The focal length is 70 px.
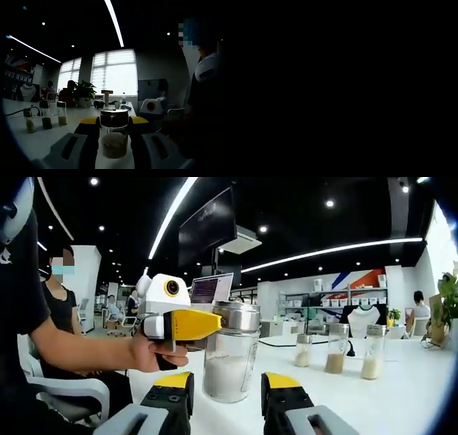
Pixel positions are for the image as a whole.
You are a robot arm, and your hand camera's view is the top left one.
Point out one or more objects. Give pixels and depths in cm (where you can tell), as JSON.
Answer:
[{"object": "silver metal cap", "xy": [114, 119], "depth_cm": 8.8}, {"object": "white table", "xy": [42, 139]}]

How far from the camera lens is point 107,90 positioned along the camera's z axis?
1.963 metres

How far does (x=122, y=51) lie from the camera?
8.831 feet

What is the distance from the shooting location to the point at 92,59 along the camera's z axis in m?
2.881

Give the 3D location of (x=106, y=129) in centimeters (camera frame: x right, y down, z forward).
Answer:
(-1.3, 6.7, 9.3)

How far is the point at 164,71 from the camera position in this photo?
6.743ft

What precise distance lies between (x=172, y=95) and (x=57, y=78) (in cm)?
542.6

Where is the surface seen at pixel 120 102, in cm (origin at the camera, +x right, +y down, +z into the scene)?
(10.5, 34.6, 138.4)

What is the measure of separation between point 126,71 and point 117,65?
449mm

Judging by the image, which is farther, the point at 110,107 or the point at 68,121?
the point at 110,107

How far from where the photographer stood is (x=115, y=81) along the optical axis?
2552 millimetres

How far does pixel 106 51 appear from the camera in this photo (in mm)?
2860

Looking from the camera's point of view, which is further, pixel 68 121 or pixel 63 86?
pixel 63 86

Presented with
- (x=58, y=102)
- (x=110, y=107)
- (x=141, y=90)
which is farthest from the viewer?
(x=141, y=90)

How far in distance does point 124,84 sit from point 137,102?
740 mm

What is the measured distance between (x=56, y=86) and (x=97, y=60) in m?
2.814

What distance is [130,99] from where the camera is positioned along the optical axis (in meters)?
2.244

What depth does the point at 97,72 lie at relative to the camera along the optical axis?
2.789 m
